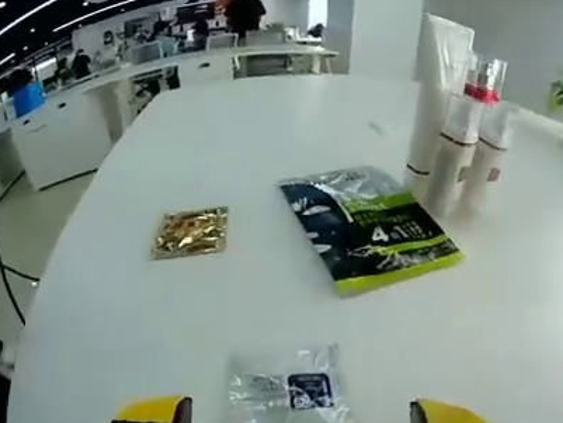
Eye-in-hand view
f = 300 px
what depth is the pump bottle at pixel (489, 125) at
0.214 meters

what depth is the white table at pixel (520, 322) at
0.152 meters

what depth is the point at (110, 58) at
3.929 meters

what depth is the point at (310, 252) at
0.219 meters

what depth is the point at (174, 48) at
3.560 meters

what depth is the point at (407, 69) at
2.450 meters

